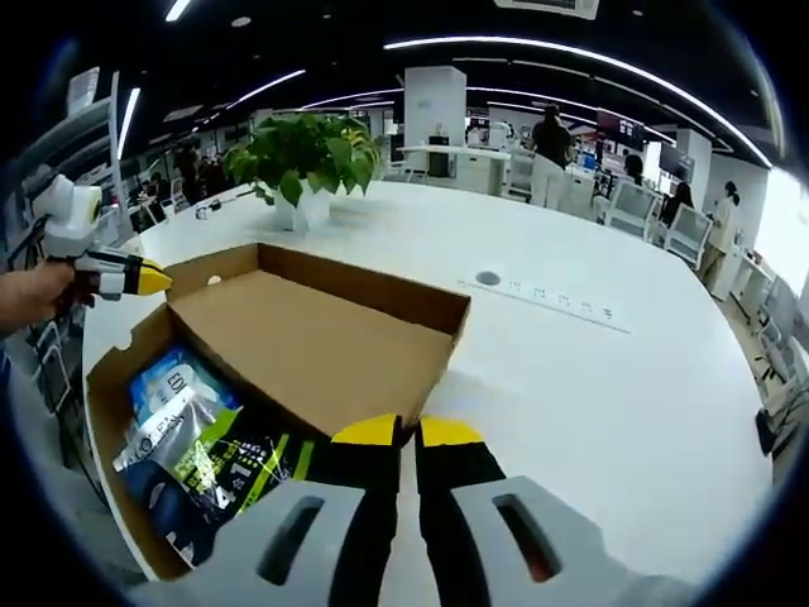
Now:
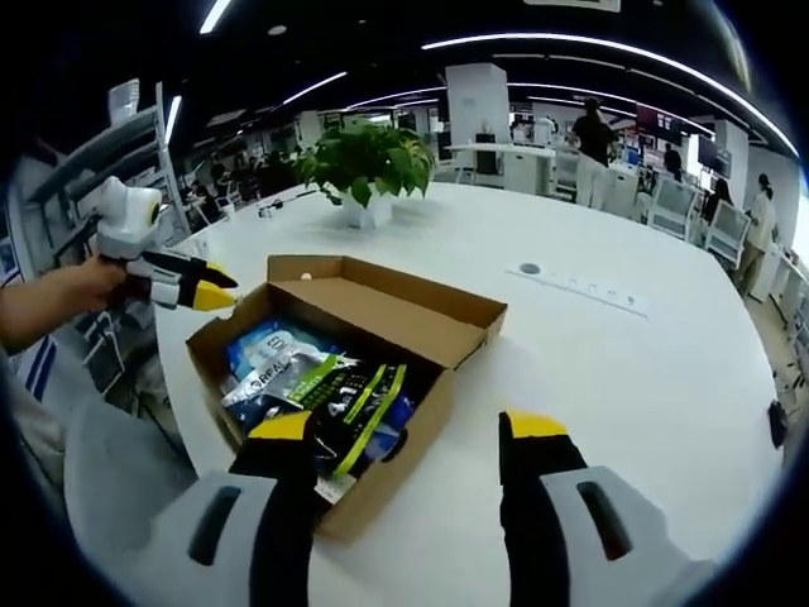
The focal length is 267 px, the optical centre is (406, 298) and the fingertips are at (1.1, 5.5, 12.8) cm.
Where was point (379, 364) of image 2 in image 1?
[281, 433]
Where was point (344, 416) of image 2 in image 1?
[234, 511]
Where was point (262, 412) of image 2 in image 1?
[149, 486]
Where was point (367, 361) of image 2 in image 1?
[266, 424]
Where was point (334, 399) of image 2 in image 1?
[224, 482]
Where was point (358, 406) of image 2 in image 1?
[254, 494]
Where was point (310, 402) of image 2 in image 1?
[196, 483]
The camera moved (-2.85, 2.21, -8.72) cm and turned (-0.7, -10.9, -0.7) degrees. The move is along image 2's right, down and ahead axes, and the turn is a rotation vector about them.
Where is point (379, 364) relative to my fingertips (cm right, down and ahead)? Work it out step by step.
Match in image 1: (281, 433)
Lens distortion: too large to triangulate
Depth ≈ 24.8 cm
Right of the camera ≈ -2.5 cm
Down from the camera ≈ 6.3 cm
From the fingertips = (right, down, depth) - fingertips = (-2.5, 6.3, 24.8) - (1.1, 5.5, 12.8) = (-3.6, 0.8, 12.0) cm
Would closing now pinch that exact spot? no
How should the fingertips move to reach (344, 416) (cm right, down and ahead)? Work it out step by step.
Match in image 1: (234, 511)
Lens distortion: too large to triangulate
Depth ≈ 19.4 cm
Right of the camera ≈ -4.9 cm
Down from the camera ≈ 9.4 cm
From the fingertips = (right, down, depth) - fingertips = (-4.9, 9.4, 19.4) - (1.1, 5.5, 12.8) = (-6.0, 3.9, 6.6) cm
Would closing now pinch that exact spot? no
